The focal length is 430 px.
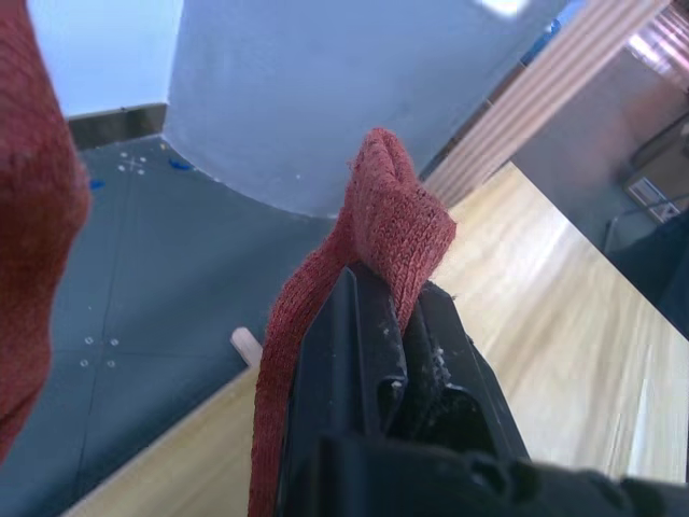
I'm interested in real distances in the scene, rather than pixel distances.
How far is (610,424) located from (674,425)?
74 millimetres

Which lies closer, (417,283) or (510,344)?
(417,283)

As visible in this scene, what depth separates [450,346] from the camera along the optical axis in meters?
0.07

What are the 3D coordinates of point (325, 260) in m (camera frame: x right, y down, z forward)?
(-0.005, 0.000, 0.095)

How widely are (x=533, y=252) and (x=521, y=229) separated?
27 millimetres

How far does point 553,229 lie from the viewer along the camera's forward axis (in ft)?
1.35

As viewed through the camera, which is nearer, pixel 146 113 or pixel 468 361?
pixel 468 361

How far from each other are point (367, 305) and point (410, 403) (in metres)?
0.02

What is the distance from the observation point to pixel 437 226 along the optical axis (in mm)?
77

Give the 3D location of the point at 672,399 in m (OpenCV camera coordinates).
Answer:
(0.260, 0.110, 0.341)

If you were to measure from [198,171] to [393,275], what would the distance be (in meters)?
1.08

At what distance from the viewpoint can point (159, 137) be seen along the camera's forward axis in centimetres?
110.2

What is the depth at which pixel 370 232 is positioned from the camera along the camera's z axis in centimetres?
8.3

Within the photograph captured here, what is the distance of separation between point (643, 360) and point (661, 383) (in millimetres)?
22

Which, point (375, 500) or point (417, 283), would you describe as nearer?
point (375, 500)

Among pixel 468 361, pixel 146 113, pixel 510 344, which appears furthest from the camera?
pixel 146 113

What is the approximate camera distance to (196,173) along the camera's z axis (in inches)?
41.58

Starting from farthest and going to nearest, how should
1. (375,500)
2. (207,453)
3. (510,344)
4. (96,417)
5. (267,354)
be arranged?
(96,417)
(510,344)
(207,453)
(267,354)
(375,500)

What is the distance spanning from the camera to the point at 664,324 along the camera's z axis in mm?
402

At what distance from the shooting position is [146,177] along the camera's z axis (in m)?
1.00

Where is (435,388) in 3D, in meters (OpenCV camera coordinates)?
(0.013, 0.018, 0.062)

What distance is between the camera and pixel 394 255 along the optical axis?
0.08 meters

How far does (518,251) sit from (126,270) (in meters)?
0.76
